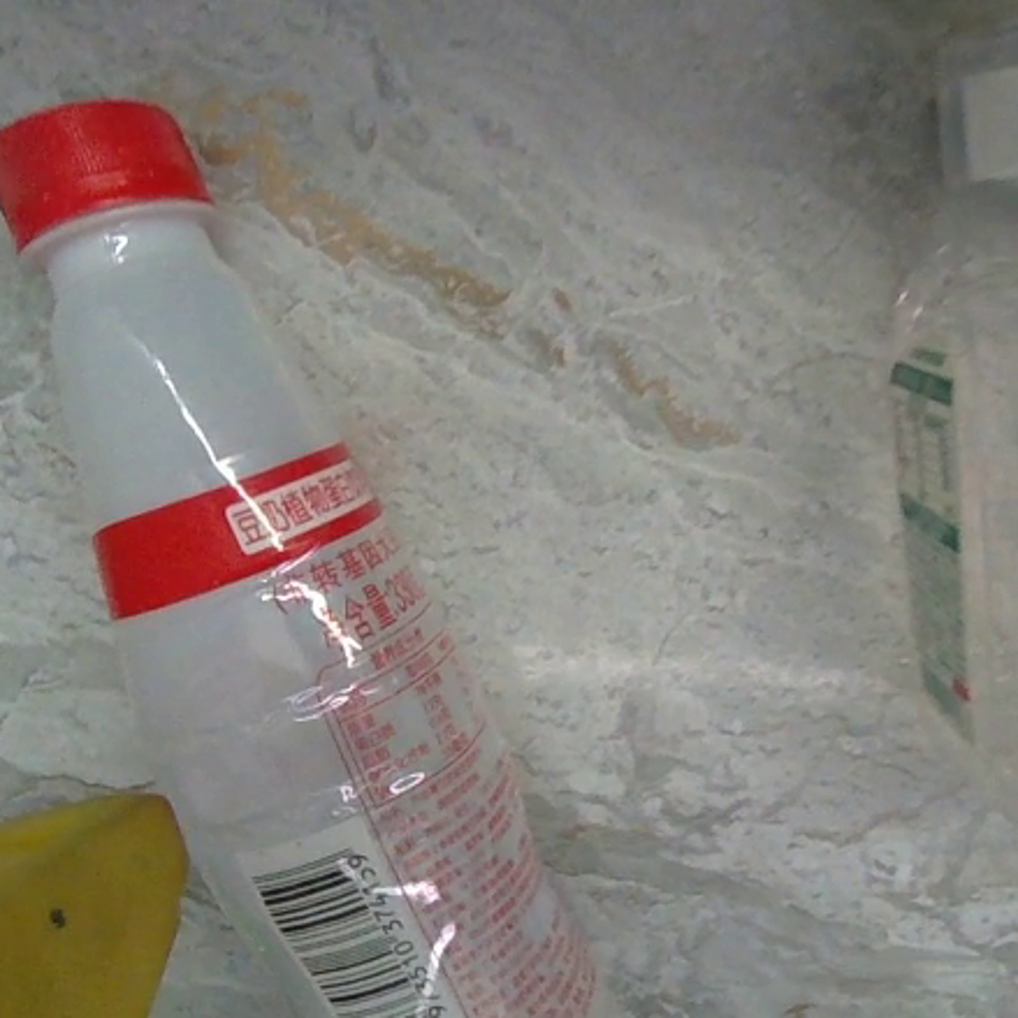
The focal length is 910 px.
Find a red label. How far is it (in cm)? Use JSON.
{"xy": [226, 534], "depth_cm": 13.5}
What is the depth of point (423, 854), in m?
0.140
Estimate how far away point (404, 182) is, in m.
0.167
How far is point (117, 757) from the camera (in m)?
0.187
